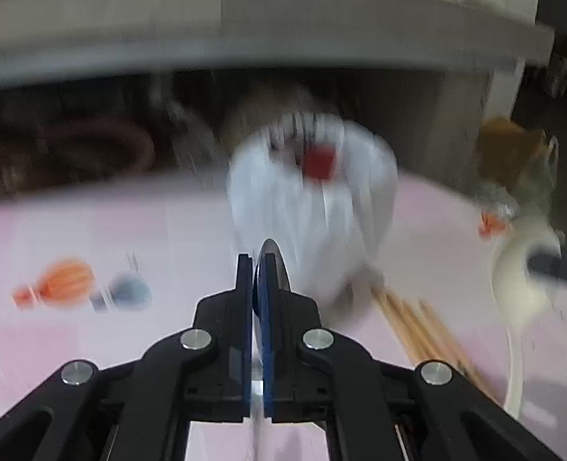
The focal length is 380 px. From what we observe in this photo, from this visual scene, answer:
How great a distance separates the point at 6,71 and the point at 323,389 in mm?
444

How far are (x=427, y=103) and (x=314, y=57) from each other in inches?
10.07

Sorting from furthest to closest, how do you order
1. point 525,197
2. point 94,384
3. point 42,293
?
point 525,197 → point 42,293 → point 94,384

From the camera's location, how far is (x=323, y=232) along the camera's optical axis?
262 millimetres

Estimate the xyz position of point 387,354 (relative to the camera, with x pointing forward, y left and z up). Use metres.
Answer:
(0.349, -0.102, -0.123)

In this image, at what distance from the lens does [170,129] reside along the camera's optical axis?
703 millimetres

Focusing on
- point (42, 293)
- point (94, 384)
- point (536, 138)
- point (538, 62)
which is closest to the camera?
point (94, 384)

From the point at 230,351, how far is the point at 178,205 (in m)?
0.41

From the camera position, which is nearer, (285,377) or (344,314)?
(285,377)

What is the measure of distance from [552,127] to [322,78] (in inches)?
115.18

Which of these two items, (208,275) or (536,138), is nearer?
(208,275)

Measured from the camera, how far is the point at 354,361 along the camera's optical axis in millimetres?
77

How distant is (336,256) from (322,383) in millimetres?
205

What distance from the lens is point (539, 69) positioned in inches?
134.74

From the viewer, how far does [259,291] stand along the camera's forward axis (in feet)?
0.35

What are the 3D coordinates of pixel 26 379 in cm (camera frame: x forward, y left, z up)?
(26.6, 22.4, -14.5)

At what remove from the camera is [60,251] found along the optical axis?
0.38 metres

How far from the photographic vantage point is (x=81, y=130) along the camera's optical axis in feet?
2.09

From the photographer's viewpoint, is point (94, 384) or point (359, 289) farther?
point (359, 289)

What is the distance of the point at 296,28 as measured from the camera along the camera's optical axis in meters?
0.36

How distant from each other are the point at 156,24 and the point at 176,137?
14.76 inches

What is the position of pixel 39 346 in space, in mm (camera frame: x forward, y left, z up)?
(294, 226, -120)

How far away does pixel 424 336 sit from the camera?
36.2 cm
